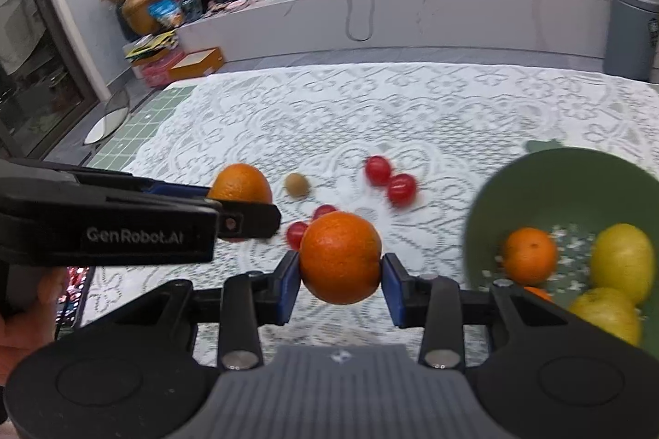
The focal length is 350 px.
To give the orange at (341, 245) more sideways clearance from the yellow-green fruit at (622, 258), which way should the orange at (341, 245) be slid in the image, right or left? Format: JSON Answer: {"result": "left"}
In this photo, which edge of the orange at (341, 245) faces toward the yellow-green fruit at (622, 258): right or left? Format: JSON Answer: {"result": "right"}
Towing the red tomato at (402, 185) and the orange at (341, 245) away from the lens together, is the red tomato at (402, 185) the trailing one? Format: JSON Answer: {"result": "no"}
